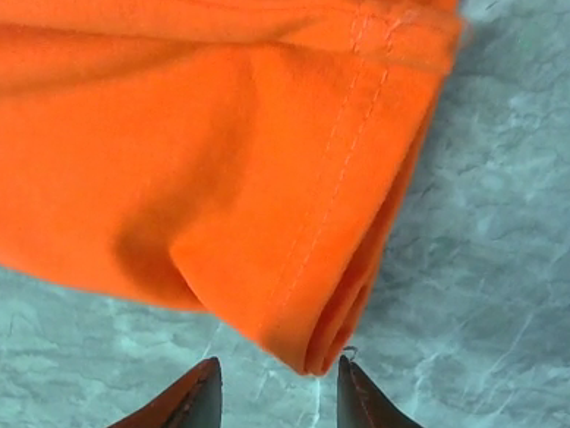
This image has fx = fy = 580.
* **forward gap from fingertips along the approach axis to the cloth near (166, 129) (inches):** 1.8
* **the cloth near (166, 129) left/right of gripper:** left
